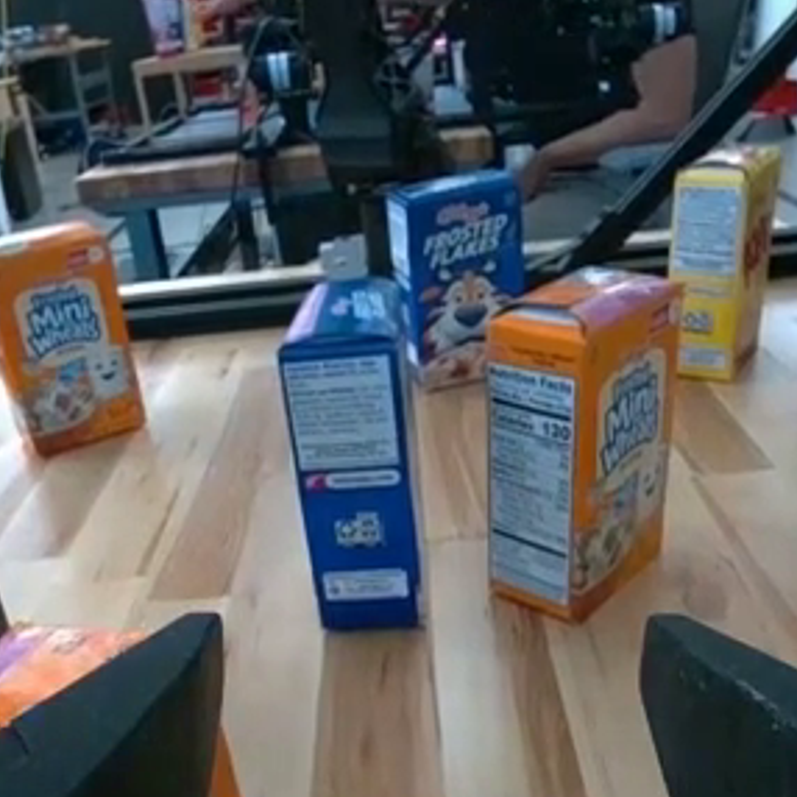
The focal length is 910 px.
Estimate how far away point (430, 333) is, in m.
0.569
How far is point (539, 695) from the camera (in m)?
0.327
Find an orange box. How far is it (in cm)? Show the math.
Location: (43, 268)
Edge pixels: (34, 230), (90, 440)
Size in pixels = √((90 − 34)² + (440 − 230)²) = 217 px
True size ≈ 13.0 cm
Depth = focal length × true size / size in pixels = 910 × 13.0 / 217 = 54.5 cm
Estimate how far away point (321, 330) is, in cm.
31.9
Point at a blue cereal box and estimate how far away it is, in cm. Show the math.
Location: (458, 213)
Edge pixels: (451, 177), (469, 379)
Size in pixels = √((469 − 451)² + (379 − 177)²) = 203 px
True size ≈ 12.6 cm
Depth = focal length × true size / size in pixels = 910 × 12.6 / 203 = 56.5 cm
